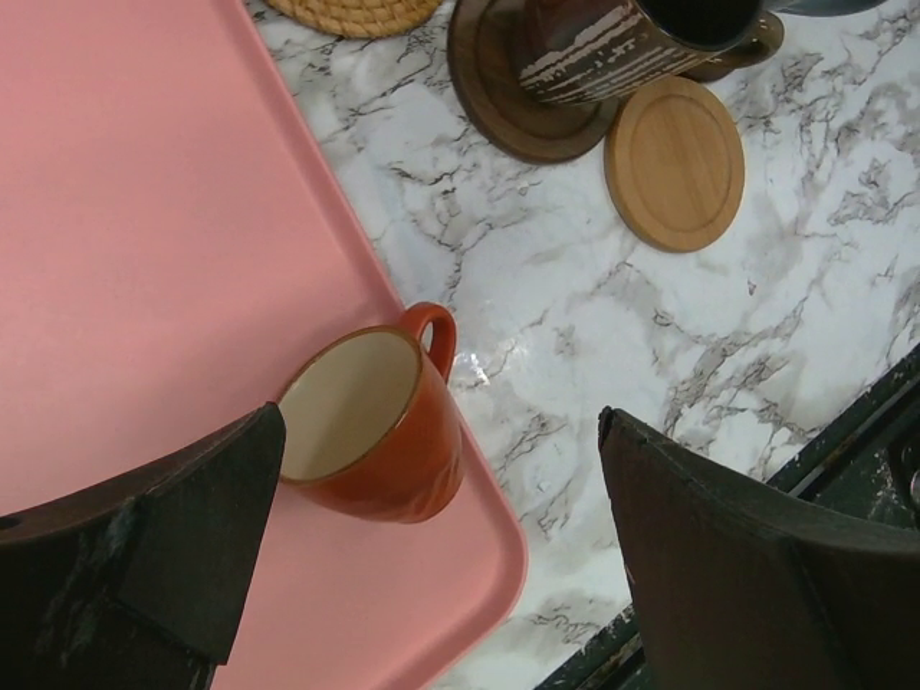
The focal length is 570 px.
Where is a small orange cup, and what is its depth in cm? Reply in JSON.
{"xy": [375, 442], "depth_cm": 16.8}
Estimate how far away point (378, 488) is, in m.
0.173
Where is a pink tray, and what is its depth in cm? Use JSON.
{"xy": [187, 252], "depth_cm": 20.1}
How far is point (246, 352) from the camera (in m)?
0.210
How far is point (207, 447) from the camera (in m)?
0.113
